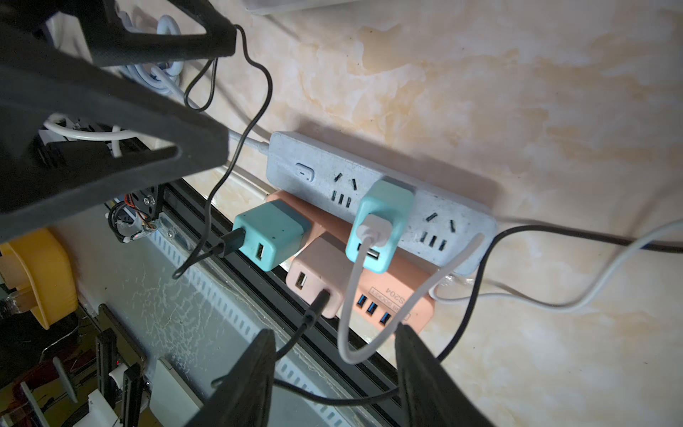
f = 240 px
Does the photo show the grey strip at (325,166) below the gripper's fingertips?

no

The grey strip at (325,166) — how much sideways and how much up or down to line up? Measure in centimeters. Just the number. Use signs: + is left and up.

[+0.8, +3.2]

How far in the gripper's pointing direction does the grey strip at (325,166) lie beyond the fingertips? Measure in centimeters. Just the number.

11.5

